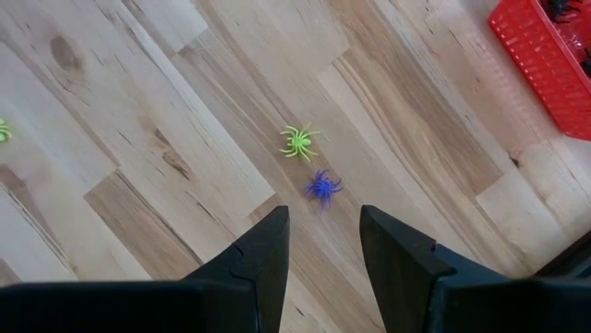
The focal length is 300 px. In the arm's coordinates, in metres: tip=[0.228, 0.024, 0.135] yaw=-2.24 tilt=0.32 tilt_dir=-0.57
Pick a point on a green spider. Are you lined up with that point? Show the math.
Green spider: at (298, 140)
Where the gripper would land: (318, 182)
Error right in the image ≈ -0.018 m
Error up in the image ≈ 0.036 m
Image right, in the arm's axes = (cos(yaw), sin(yaw)) = (cos(-2.24), sin(-2.24)) = (-0.620, -0.784)
Image up, in the arm's axes = (-sin(yaw), cos(yaw)) = (0.784, -0.620)
Move = error right × image right + error up × image up = -0.018 × (-0.620, -0.784) + 0.036 × (0.784, -0.620) = (0.039, -0.008) m
Goal = tip + move = (0.228, 0.024) + (0.039, -0.008) = (0.267, 0.016) m
Length of the move = √(0.039² + (-0.008)²) = 0.040 m
Lined up (within 0.02 m)? 0.040 ≥ 0.02, so no
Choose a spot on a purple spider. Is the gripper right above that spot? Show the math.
Purple spider: at (323, 188)
Where the gripper would land: (318, 182)
Error right in the image ≈ 0.004 m
Error up in the image ≈ -0.005 m
Image right, in the arm's axes = (cos(yaw), sin(yaw)) = (cos(-2.24), sin(-2.24)) = (-0.620, -0.784)
Image up, in the arm's axes = (-sin(yaw), cos(yaw)) = (0.784, -0.620)
Move = error right × image right + error up × image up = 0.004 × (-0.620, -0.784) + (-0.005) × (0.784, -0.620) = (-0.006, 0.000) m
Goal = tip + move = (0.228, 0.024) + (-0.006, 0.000) = (0.222, 0.024) m
Length of the move = √((-0.006)² + 0.000²) = 0.006 m
Lined up (within 0.02 m)? 0.006 < 0.02, so yes
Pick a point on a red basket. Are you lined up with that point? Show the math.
Red basket: at (545, 44)
Where the gripper would land: (318, 182)
Error right in the image ≈ 0.160 m
Error up in the image ≈ 0.104 m
Image right, in the arm's axes = (cos(yaw), sin(yaw)) = (cos(-2.24), sin(-2.24)) = (-0.620, -0.784)
Image up, in the arm's axes = (-sin(yaw), cos(yaw)) = (0.784, -0.620)
Move = error right × image right + error up × image up = 0.160 × (-0.620, -0.784) + 0.104 × (0.784, -0.620) = (-0.018, -0.190) m
Goal = tip + move = (0.228, 0.024) + (-0.018, -0.190) = (0.210, -0.166) m
Length of the move = √((-0.018)² + (-0.190)²) = 0.191 m
Lined up (within 0.02 m)? 0.191 ≥ 0.02, so no
